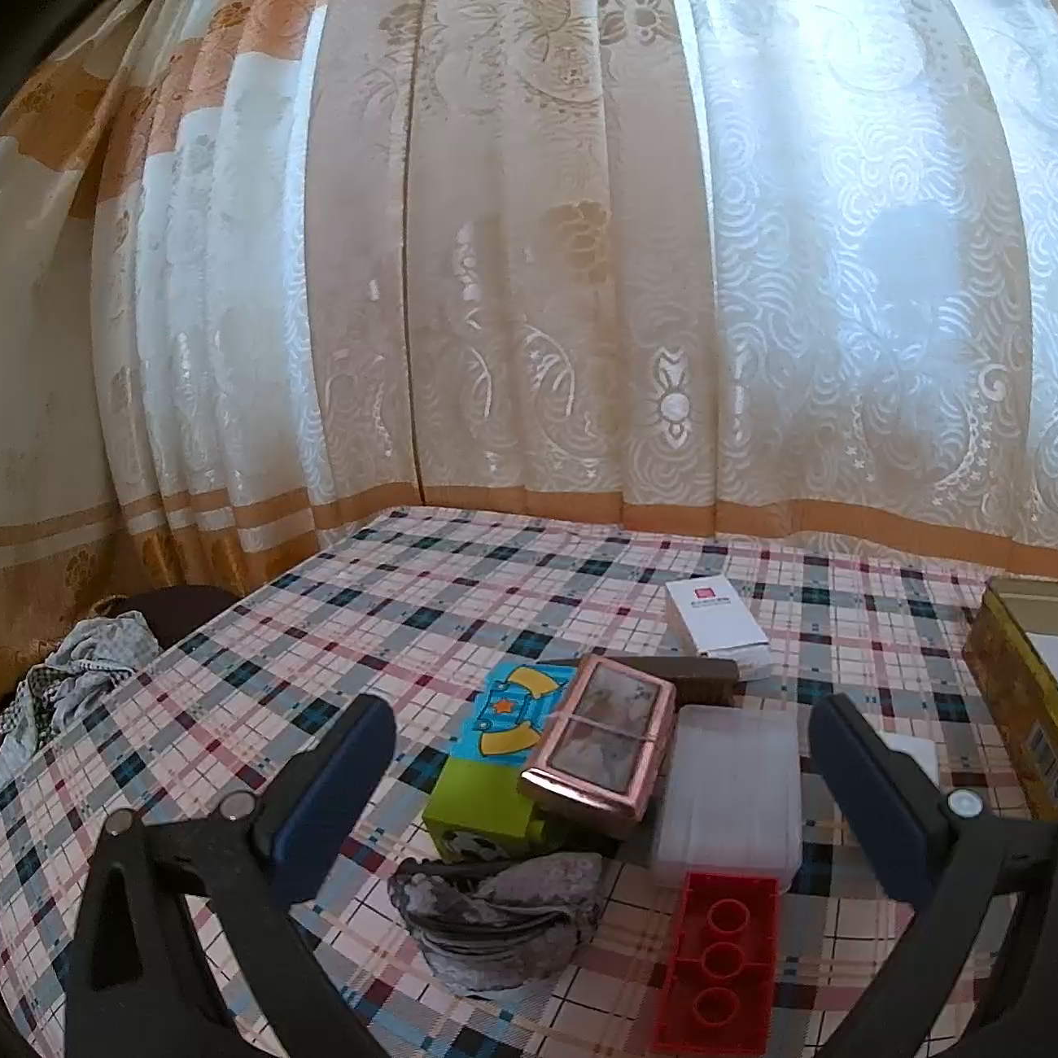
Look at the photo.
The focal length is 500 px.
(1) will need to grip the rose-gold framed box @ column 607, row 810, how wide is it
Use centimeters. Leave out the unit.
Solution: 4.4
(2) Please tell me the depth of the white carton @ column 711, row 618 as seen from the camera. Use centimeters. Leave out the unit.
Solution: 27.3
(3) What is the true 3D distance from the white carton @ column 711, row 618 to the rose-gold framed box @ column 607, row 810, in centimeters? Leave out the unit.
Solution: 14.7
